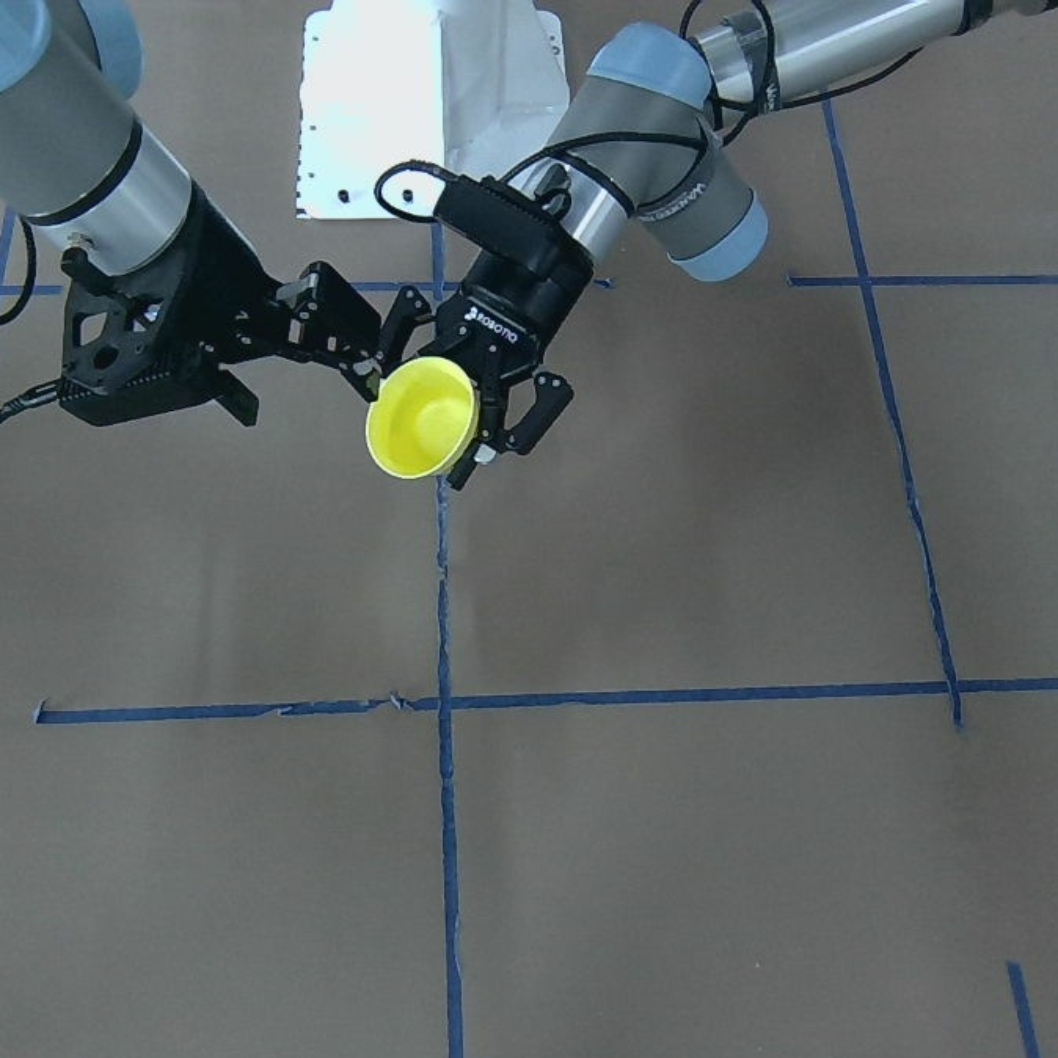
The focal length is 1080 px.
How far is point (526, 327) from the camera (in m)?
0.736
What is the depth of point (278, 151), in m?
1.059
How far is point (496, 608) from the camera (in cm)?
87.1
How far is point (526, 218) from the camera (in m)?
0.723
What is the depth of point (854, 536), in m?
0.914
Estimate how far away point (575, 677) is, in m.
0.849
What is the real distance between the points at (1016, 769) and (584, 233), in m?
0.522
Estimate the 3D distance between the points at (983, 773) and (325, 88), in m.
0.844
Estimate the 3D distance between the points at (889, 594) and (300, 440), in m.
0.509
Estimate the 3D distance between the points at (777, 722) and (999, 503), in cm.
28.6
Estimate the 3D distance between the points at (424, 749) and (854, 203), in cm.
68.2
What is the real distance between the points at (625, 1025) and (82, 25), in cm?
70.6
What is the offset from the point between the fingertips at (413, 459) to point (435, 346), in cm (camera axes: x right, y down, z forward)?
1.7, -7.6, -1.6
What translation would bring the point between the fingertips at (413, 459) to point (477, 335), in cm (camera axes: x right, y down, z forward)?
4.6, -8.3, -1.7
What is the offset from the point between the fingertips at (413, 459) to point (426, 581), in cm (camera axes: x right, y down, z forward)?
-0.1, 8.7, 11.6
